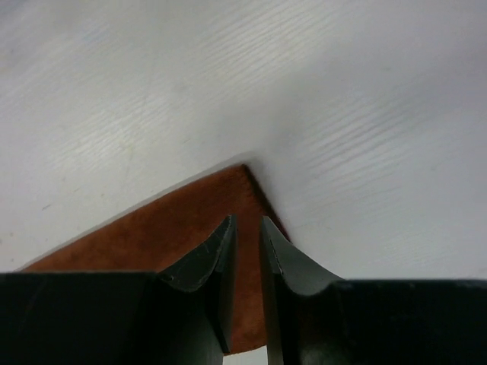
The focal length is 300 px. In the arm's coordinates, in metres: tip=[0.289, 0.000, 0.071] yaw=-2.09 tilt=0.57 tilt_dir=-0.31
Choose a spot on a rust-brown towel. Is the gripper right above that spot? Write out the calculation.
Rust-brown towel: pixel (154, 235)
Where the gripper would land: (259, 184)
Gap right in the picture ≈ -0.080 m
Gap up in the picture ≈ -0.042 m
Picture right, in the arm's axes = (cos(yaw), sin(yaw)) = (cos(-2.09), sin(-2.09)) = (-0.496, -0.868)
Picture up, in the arm's axes = (-sin(yaw), cos(yaw)) = (0.868, -0.496)
Move = gap right × picture right + gap up × picture up = -0.080 × (-0.496, -0.868) + (-0.042) × (0.868, -0.496) = (0.003, 0.090) m
Target = tip + move = (0.289, 0.000) + (0.003, 0.090) = (0.292, 0.090) m
Length of the move = √(0.003² + 0.090²) = 0.090 m
Lined up (within 0.02 m)? 0.090 ≥ 0.02, so no
